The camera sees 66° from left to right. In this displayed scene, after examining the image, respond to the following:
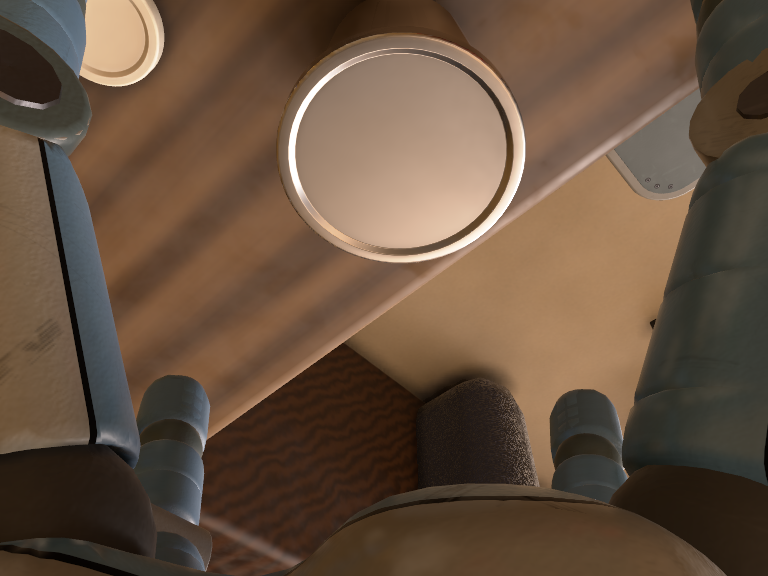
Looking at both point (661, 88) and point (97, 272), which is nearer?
point (97, 272)

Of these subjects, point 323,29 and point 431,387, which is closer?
point 323,29

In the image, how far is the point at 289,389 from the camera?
48.53 inches

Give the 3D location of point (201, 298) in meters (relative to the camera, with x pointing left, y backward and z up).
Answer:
(0.126, -0.410, -0.007)

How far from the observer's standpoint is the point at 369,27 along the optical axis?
0.229m

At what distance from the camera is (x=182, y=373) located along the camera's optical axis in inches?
17.97

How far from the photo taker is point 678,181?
93.7 cm

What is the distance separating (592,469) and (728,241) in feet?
0.366

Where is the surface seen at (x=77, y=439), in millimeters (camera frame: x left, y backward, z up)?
(27, -52, -13)

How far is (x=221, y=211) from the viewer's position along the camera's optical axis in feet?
1.204

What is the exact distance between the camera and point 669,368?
2.30 inches

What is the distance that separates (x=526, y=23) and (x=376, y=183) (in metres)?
0.134

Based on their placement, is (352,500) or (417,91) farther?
(352,500)

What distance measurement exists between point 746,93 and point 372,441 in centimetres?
132.8

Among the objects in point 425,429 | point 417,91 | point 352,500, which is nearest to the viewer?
point 417,91

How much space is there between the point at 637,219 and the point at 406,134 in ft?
3.878

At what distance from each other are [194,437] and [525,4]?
0.824 feet

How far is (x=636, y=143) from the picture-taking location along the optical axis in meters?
0.899

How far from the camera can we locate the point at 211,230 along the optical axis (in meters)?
0.376

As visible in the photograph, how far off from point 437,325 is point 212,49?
119.8cm

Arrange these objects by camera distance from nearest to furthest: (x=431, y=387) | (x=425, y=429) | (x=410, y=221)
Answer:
1. (x=410, y=221)
2. (x=425, y=429)
3. (x=431, y=387)

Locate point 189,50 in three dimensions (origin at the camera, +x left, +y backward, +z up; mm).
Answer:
(100, -308, 123)

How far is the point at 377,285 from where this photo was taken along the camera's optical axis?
40.1cm
